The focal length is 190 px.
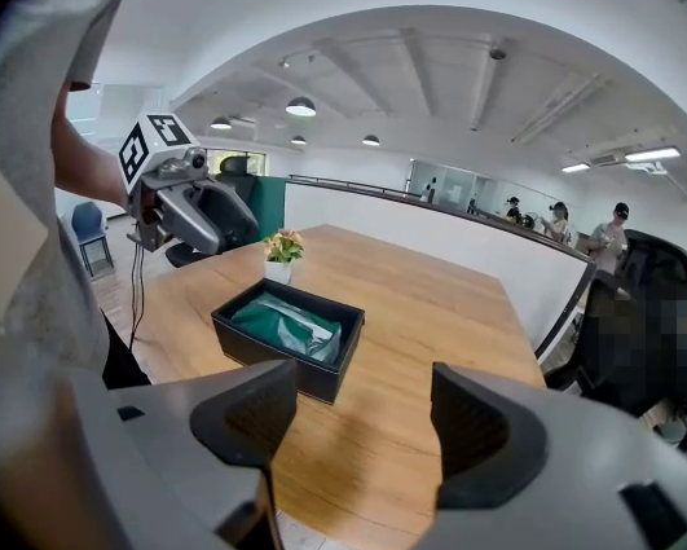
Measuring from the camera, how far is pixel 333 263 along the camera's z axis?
0.712 meters

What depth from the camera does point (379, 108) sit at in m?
4.334

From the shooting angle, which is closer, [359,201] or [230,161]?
[359,201]

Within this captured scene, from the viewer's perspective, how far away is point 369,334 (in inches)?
16.16

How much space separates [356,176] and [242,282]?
6573 mm

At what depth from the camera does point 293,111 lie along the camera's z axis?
111.53 inches

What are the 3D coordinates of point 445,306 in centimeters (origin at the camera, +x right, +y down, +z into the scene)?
(30.4, 9.6, 53.6)

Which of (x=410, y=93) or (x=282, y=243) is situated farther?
(x=410, y=93)

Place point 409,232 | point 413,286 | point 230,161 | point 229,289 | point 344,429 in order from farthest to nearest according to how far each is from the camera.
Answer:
point 230,161, point 409,232, point 413,286, point 229,289, point 344,429

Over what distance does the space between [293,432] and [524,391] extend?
0.280m

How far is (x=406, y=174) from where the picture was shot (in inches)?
213.95

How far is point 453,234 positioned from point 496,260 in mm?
251

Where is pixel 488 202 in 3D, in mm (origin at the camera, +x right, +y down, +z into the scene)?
(4386, -2228, 4795)

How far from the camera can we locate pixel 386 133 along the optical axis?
5.167 m

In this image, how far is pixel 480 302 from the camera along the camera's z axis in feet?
1.886

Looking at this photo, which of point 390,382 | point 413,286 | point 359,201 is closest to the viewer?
point 390,382

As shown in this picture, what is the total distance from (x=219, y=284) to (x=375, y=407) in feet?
1.571

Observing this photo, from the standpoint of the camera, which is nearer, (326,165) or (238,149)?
(238,149)

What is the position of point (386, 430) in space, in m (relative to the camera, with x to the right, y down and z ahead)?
(0.054, 0.222, 0.234)

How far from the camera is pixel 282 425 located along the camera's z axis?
7.8 centimetres

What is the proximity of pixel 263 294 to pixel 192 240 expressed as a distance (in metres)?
0.191

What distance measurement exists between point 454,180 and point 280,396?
675.9 centimetres

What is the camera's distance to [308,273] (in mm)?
619
